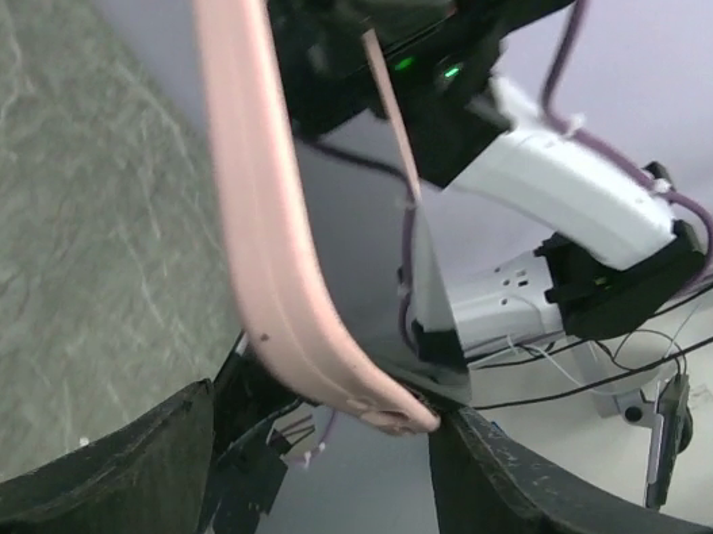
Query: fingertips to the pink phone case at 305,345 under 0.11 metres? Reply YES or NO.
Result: YES
